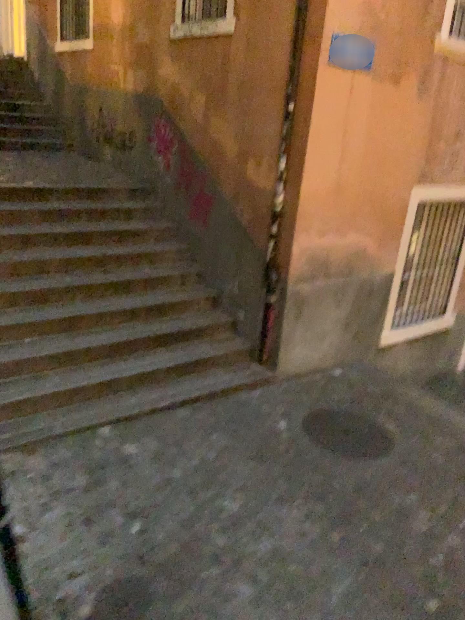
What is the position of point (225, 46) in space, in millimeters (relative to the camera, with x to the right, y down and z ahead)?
(-58, -2346, 4758)

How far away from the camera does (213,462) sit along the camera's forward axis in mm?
3562

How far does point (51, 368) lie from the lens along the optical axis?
13.5 feet

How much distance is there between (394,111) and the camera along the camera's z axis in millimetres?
4855

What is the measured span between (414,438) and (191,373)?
190cm

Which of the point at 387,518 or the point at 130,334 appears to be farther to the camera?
the point at 130,334

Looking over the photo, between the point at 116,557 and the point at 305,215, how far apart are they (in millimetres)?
2983

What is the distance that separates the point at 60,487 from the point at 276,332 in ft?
7.78

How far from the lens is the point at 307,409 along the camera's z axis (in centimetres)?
434

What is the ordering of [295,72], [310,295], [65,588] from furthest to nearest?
[310,295]
[295,72]
[65,588]

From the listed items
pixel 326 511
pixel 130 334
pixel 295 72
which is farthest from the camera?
pixel 130 334

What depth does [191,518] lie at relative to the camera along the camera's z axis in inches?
119

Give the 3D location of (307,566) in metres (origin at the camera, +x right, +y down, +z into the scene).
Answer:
(0.41, 1.41, 2.79)

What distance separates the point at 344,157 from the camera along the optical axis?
452 centimetres

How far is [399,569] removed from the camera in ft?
9.44

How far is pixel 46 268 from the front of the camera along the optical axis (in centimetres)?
488

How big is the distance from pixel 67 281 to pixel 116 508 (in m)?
2.34

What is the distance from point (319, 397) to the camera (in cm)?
457

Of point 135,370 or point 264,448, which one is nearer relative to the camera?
point 264,448

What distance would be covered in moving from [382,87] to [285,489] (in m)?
3.49

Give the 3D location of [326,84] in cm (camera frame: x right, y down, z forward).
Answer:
(76, -173, 413)

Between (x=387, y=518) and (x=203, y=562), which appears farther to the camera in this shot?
(x=387, y=518)

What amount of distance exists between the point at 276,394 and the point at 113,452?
5.18 ft
